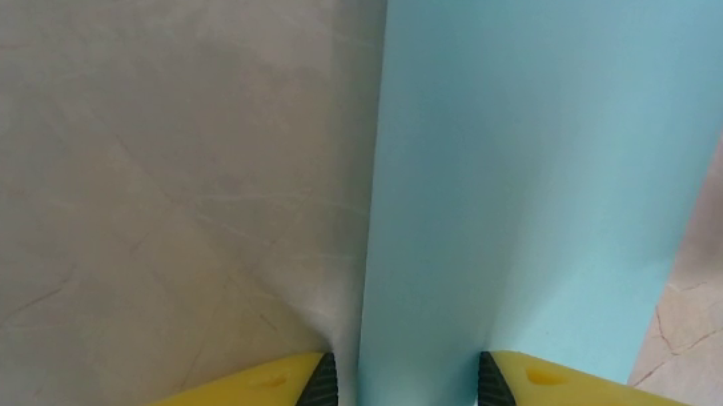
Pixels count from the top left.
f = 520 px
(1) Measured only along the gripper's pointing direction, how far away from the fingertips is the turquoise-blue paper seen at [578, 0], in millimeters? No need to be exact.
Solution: 18
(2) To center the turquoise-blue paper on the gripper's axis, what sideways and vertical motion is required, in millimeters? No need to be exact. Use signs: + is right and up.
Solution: 27, 62
